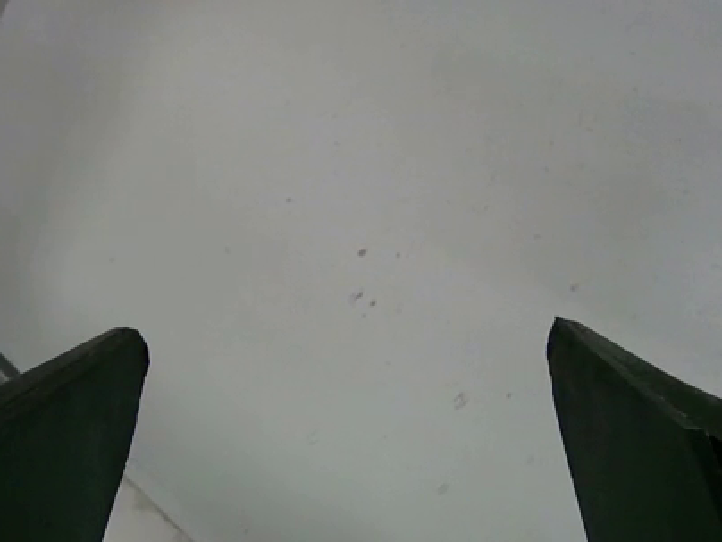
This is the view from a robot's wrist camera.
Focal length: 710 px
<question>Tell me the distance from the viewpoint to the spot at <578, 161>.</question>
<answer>15 inches</answer>
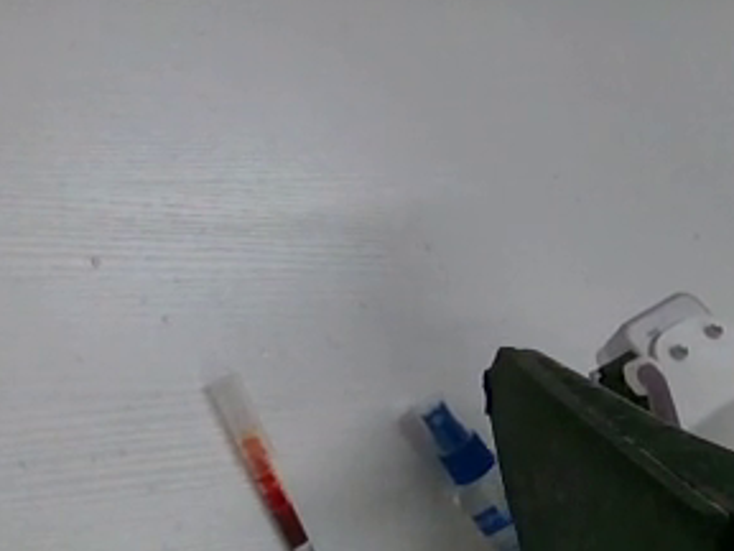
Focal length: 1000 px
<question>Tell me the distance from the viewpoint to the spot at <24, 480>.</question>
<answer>16 inches</answer>
